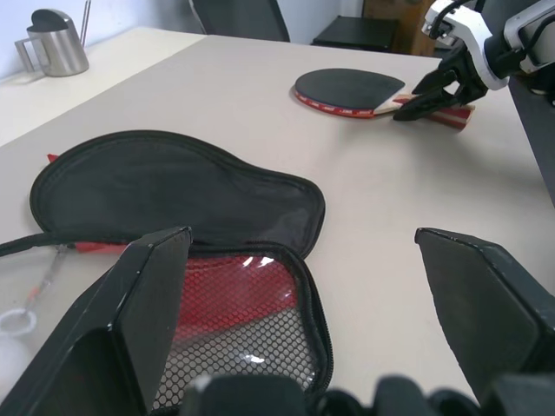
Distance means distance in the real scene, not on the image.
Q1. What is the direct line distance between the point at (316, 292) and the point at (36, 267)?
A1. Approximately 22.7 centimeters.

Q2. please estimate depth for the point at (36, 267)
A2. Approximately 27.7 centimeters.

Q3. Find the distance between the point at (470, 299) and the camera.
A3. Approximately 7.6 centimeters.

Q4. Depth ordering question: the point at (316, 292) in front of the point at (495, 52) relative to the camera? (yes/no)
A4. Yes.

Q5. Give me the range from the camera to the point at (89, 64).
A5. Approximately 70.2 centimeters.

